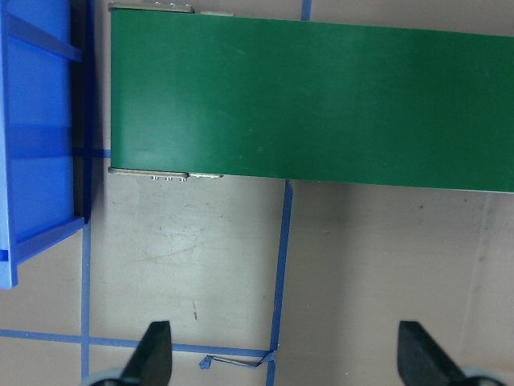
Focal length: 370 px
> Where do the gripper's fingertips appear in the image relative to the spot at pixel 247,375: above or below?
above
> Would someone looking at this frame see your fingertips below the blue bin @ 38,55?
yes
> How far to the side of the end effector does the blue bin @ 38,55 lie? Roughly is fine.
22 cm to the left
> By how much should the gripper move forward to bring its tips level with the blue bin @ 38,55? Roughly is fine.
21 cm
